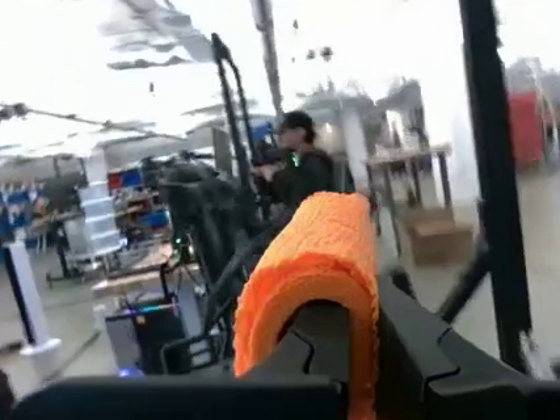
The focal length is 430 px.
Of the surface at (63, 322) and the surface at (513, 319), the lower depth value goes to the surface at (513, 319).
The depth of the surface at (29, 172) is 4.69 m.
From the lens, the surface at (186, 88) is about 4.62 m away.
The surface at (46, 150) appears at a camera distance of 4.69 m.
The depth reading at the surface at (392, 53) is 4.36 m.
